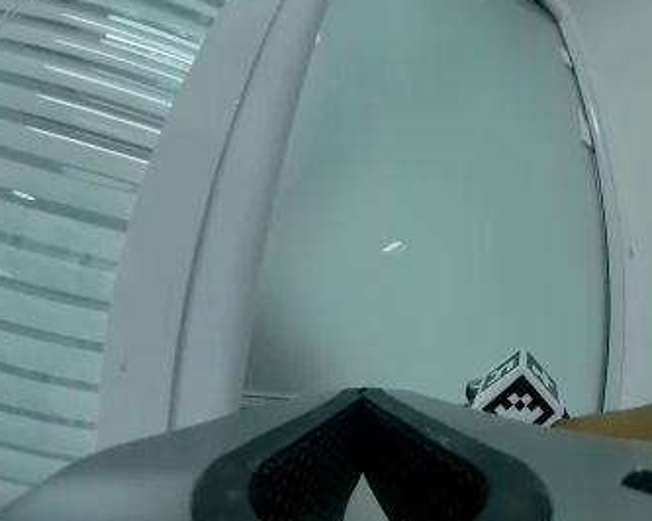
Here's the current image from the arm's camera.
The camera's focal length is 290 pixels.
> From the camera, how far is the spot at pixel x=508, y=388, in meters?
0.236
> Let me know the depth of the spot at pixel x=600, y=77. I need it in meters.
0.814
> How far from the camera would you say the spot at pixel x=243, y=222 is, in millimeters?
194
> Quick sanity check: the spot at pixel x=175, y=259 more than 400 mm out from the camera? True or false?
False
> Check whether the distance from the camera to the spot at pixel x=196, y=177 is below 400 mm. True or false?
True
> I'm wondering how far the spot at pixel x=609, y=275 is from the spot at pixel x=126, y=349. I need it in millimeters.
1123
